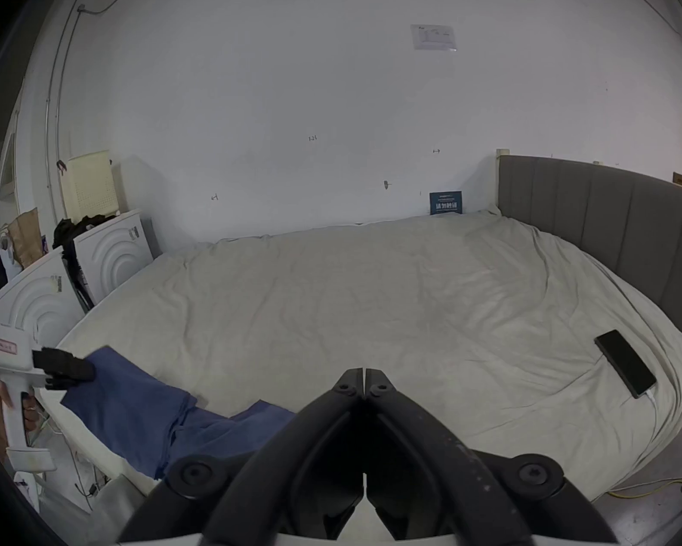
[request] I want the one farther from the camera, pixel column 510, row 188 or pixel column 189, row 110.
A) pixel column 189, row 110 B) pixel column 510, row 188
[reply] A) pixel column 189, row 110
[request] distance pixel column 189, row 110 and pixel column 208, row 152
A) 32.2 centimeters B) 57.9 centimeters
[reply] A) 32.2 centimeters
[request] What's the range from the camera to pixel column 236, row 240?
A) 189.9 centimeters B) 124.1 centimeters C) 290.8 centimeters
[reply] B) 124.1 centimeters
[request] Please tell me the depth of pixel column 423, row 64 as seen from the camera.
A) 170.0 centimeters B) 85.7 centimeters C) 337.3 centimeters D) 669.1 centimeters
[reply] B) 85.7 centimeters
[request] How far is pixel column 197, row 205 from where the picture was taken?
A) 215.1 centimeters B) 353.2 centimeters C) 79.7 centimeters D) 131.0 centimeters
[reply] D) 131.0 centimeters
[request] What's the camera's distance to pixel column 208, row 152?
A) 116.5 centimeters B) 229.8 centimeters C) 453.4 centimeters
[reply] A) 116.5 centimeters
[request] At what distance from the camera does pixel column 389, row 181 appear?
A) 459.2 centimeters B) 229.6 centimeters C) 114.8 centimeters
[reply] C) 114.8 centimeters
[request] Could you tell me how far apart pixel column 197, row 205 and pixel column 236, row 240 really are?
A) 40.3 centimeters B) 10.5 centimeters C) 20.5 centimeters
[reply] A) 40.3 centimeters
